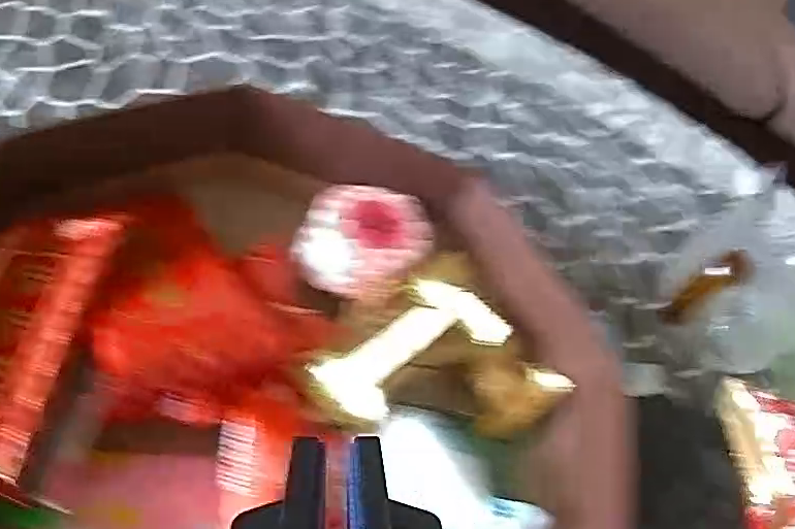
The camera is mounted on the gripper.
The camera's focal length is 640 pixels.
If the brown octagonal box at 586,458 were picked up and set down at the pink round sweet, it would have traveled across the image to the left.
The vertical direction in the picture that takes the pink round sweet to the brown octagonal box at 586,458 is down.
